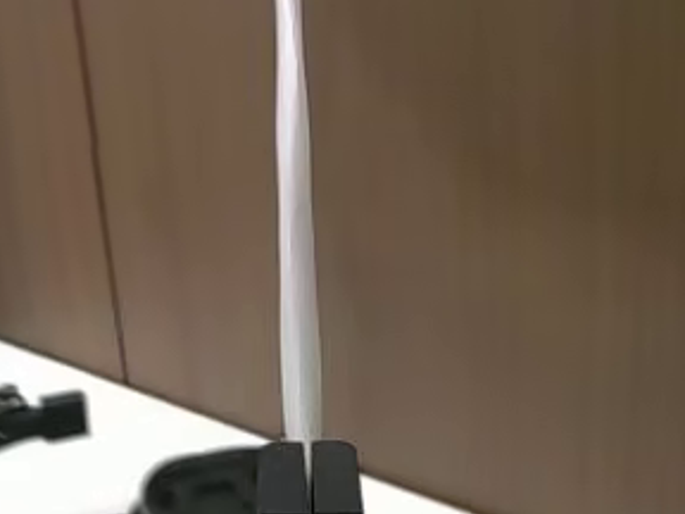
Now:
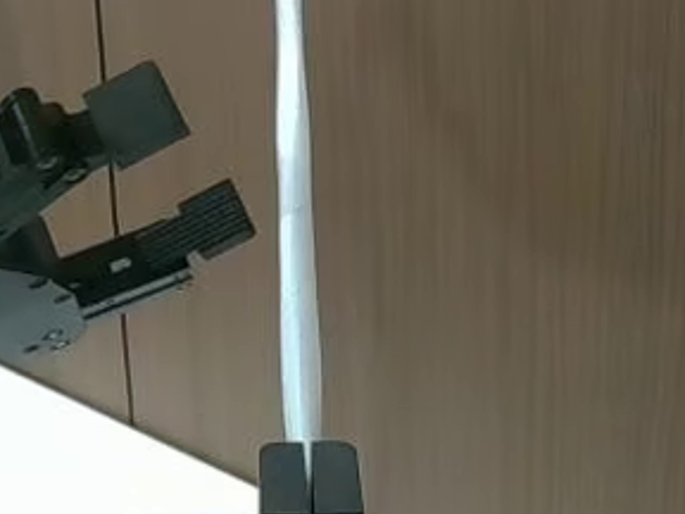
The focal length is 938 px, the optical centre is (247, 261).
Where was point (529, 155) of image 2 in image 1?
[491, 106]
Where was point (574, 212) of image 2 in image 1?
[534, 156]
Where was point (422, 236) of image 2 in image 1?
[396, 186]
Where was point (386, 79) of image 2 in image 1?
[356, 42]
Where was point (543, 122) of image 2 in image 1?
[503, 75]
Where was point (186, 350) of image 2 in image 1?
[176, 308]
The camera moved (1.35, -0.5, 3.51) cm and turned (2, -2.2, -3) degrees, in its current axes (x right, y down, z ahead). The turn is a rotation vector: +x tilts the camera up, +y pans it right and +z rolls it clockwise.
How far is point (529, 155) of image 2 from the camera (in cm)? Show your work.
In image 1: (491, 106)
Lens distortion: small
Without the rotation = (491, 106) rotated by (-2, 2.2, 3) degrees = (536, 152)
Shift in x = 536 - 529 = 7 px, too small to triangulate
Depth ≈ 39.6 cm
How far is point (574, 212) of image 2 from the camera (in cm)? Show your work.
In image 1: (534, 156)
Lens distortion: small
Without the rotation = (534, 156) rotated by (-2, 2.2, 3) degrees = (577, 204)
Shift in y = 204 - 212 = -8 px, too small to triangulate
Depth ≈ 38.6 cm
